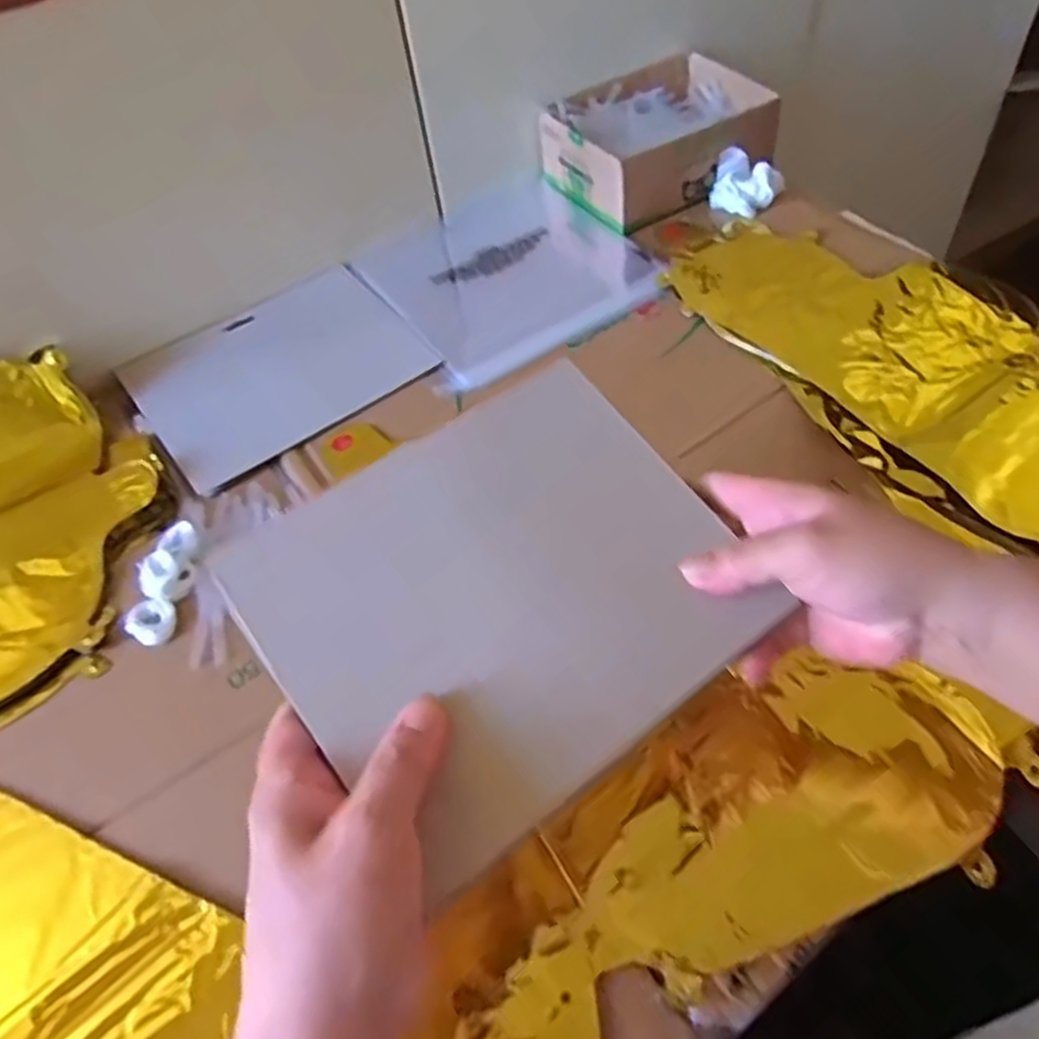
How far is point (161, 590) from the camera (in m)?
0.47
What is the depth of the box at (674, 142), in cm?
74.7
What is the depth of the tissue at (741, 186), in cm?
70.9
